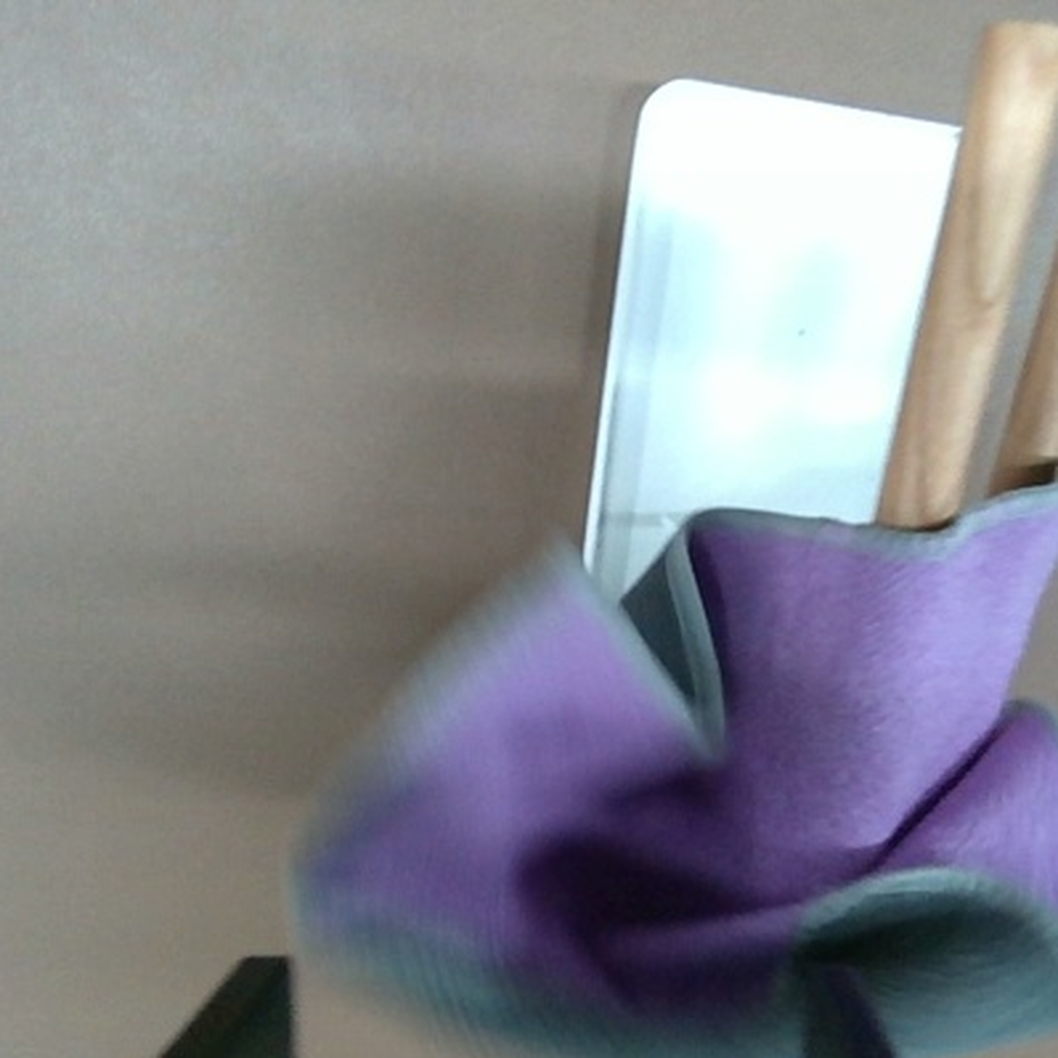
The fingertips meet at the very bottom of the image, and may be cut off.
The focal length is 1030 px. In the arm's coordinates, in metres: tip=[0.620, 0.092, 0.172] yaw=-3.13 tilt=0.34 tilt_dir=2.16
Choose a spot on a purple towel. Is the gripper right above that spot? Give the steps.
Purple towel: pixel (621, 810)
Where the gripper would land: (542, 992)
Error right in the picture ≈ 0.020 m
Error up in the picture ≈ 0.015 m
Picture right, in the arm's axes = (cos(yaw), sin(yaw)) = (cos(-3.13), sin(-3.13)) = (-1.000, -0.012)
Picture up, in the arm's axes = (-sin(yaw), cos(yaw)) = (0.012, -1.000)
Move = error right × picture right + error up × picture up = 0.020 × (-1.000, -0.012) + 0.015 × (0.012, -1.000) = (-0.020, -0.015) m
New position = tip + move = (0.620, 0.092) + (-0.020, -0.015) = (0.600, 0.077) m
Distance to move = √((-0.020)² + (-0.015)²) = 0.025 m
Lined up (within 0.02 m)? 0.025 ≥ 0.02, so no
